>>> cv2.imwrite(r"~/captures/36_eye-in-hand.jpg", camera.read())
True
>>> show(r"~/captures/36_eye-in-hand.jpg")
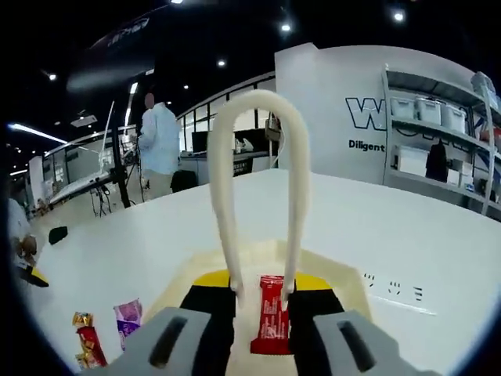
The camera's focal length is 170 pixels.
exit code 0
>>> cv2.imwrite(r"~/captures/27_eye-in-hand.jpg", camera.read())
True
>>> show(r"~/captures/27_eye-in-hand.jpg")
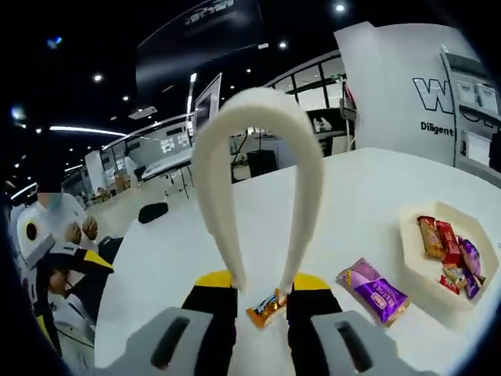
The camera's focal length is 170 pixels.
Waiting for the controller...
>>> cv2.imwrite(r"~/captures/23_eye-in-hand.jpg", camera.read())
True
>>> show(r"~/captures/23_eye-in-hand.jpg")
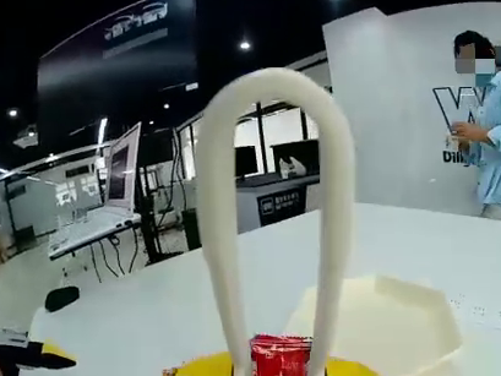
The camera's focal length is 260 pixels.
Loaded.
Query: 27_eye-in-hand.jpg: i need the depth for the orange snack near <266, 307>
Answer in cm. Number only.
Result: 13
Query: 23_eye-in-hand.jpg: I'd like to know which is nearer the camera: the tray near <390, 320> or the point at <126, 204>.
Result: tray near <390, 320>
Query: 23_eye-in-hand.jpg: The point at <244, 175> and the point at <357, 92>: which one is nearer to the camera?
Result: point at <357, 92>
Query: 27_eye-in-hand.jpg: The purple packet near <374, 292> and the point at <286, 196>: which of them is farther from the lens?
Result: point at <286, 196>
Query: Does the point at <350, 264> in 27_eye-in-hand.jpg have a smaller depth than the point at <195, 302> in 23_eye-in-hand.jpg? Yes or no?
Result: Yes.
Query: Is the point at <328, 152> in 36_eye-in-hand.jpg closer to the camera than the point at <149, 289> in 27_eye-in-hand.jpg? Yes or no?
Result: No.
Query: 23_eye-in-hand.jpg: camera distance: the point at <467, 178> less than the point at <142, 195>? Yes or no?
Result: No.
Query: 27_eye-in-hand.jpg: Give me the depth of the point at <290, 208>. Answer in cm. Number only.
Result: 32
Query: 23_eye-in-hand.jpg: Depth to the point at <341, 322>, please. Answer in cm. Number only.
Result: 28
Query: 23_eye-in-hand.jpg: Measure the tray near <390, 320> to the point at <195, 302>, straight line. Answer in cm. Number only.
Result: 31
